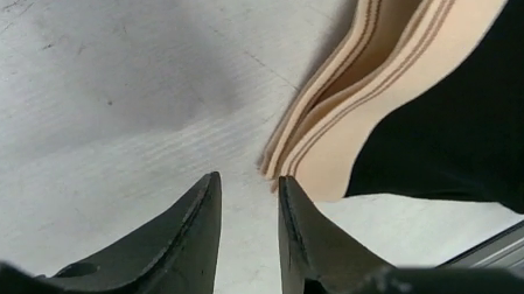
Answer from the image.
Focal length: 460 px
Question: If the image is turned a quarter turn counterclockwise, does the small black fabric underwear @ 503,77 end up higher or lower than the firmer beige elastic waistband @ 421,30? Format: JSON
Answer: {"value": "higher"}

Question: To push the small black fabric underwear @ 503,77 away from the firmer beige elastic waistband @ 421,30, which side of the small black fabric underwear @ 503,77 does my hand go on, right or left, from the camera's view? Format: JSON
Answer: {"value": "left"}

